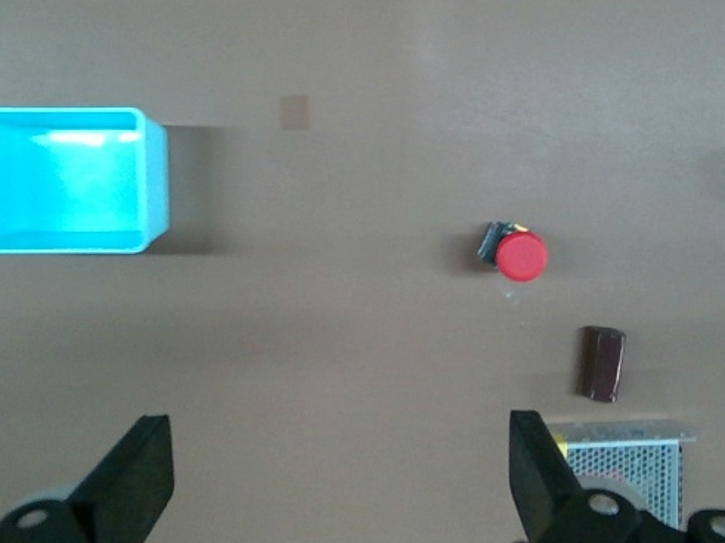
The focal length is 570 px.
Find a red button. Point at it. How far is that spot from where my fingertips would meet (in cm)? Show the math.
Where the fingertips would meet: at (343, 426), depth: about 16.4 cm
Red button: at (520, 251), depth: about 42.9 cm
Forward = object depth - fingertip depth = 42.9 - 16.4 = 26.5 cm
Right of the fingertips: about 11.6 cm
Down from the fingertips: about -3.1 cm
Straight-line distance = sqrt(forward^2 + right^2 + down^2) = sqrt(26.5^2 + 11.6^2 + (-3.1)^2) = 29.1 cm
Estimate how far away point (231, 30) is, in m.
0.48
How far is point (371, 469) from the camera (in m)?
0.51
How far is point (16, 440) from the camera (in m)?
0.50
